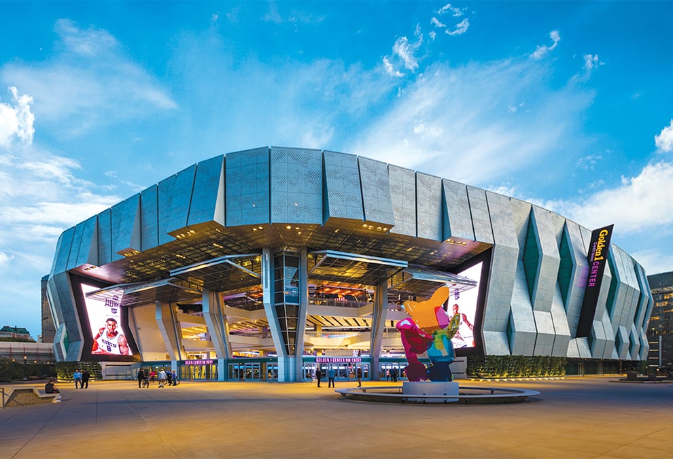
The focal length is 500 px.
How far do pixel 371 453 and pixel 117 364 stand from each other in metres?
68.9

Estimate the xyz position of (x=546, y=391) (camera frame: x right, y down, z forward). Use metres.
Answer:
(13.91, 10.69, 33.22)

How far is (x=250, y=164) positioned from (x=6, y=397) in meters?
25.7

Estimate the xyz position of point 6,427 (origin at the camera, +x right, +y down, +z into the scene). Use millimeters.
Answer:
(-10794, 6470, 16438)

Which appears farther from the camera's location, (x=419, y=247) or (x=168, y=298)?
(x=168, y=298)

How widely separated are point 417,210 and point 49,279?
50529 mm

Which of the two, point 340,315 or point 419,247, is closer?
point 419,247

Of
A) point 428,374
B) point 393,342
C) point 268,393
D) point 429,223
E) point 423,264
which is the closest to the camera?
point 428,374

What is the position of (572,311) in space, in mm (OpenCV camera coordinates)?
(29935, 10423, 63688)

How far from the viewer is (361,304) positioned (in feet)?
244

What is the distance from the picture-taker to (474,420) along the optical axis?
16.6 m

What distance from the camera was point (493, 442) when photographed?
1235cm

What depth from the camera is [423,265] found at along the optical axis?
197 ft

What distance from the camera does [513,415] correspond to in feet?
59.8

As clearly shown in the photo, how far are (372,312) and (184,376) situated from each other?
26.4 metres

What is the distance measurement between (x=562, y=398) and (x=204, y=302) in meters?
43.6

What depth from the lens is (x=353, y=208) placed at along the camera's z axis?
43.3 m

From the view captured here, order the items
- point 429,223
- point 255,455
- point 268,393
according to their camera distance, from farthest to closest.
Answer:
point 429,223 > point 268,393 > point 255,455

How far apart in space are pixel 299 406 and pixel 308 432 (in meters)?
8.59

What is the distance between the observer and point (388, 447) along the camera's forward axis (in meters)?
11.7

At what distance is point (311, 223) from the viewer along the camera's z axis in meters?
43.2

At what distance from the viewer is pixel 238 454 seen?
36.7 feet

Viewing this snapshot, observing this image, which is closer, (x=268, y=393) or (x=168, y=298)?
(x=268, y=393)
